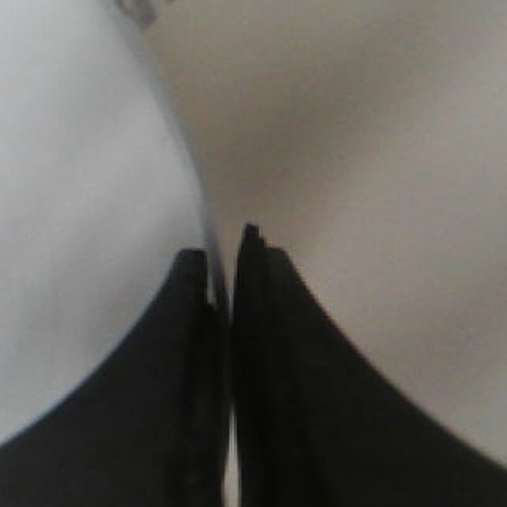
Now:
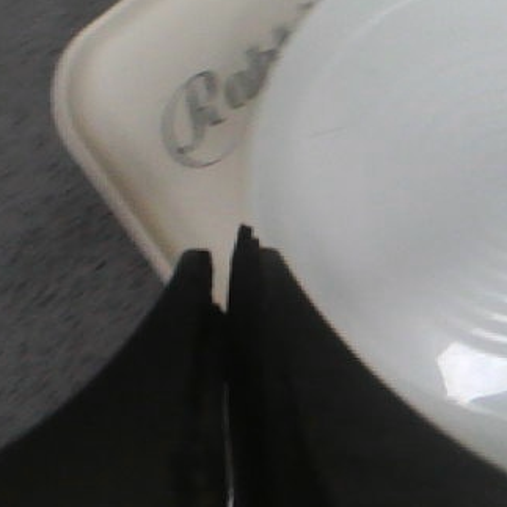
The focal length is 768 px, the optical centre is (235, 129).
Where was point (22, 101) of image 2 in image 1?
out of view
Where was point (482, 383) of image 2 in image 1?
hidden
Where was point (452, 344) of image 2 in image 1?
hidden
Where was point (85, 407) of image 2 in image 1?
on the gripper
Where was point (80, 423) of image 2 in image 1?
on the gripper
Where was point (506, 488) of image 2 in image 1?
on the gripper
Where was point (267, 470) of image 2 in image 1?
on the gripper
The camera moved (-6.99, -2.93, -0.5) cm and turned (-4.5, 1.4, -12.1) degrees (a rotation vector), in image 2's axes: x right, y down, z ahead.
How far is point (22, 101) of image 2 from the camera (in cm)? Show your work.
Same point in image 1: out of view, so can't triangulate
Depth ≈ 30.4 cm
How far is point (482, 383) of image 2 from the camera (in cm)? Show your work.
Same point in image 1: hidden, so can't triangulate
Depth ≈ 25.8 cm
